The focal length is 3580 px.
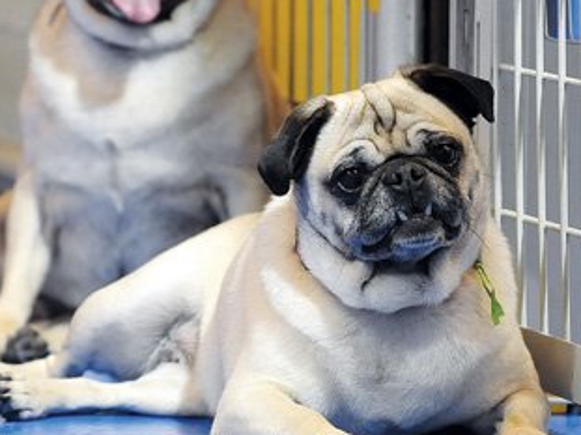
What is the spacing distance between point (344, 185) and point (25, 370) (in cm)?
92

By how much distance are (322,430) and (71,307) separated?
5.52 feet

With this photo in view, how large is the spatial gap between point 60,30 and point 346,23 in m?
0.58

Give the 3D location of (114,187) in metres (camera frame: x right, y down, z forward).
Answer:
(-0.28, -0.05, 5.80)

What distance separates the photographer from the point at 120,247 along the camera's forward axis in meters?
5.88

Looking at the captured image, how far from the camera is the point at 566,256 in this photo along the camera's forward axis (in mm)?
4858

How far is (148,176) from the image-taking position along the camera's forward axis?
5777mm

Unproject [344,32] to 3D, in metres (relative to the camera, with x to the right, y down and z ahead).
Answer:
(0.09, -0.29, 5.61)

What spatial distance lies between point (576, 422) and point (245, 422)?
696 mm

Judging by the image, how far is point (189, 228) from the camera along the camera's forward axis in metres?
5.85

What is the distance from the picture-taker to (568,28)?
4806 mm

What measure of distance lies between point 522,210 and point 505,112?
0.14 metres

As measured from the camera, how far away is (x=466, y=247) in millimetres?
4549

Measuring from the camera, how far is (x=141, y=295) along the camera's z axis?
16.7 feet

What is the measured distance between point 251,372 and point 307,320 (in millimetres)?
99

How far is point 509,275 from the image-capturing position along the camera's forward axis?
4.74m

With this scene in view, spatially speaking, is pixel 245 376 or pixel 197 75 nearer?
pixel 245 376

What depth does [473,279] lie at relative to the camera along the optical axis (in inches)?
182

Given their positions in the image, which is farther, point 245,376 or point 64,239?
point 64,239

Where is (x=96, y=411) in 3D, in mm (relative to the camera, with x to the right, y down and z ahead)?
(-270, 270, 4982)

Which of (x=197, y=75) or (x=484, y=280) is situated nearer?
(x=484, y=280)
